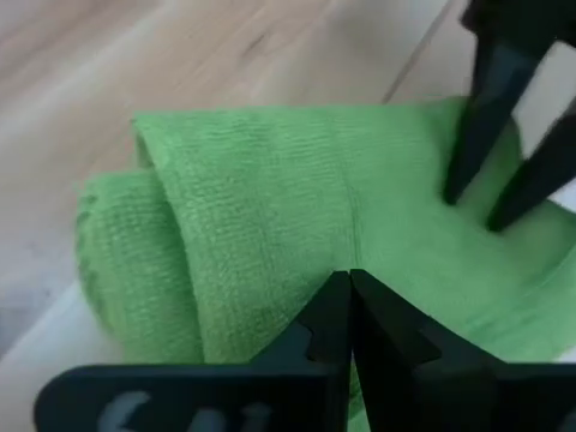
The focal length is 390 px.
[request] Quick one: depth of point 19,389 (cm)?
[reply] Point 19,389 sits about 9.7 centimetres away.
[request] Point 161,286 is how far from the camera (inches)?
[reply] 4.0 inches, roughly.
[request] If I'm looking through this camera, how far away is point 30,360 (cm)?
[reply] Depth: 9.9 centimetres.
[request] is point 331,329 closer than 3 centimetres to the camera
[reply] no
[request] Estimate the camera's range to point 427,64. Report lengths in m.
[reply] Maybe 0.180 metres.
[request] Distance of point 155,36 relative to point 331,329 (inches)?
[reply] They're about 4.8 inches apart.
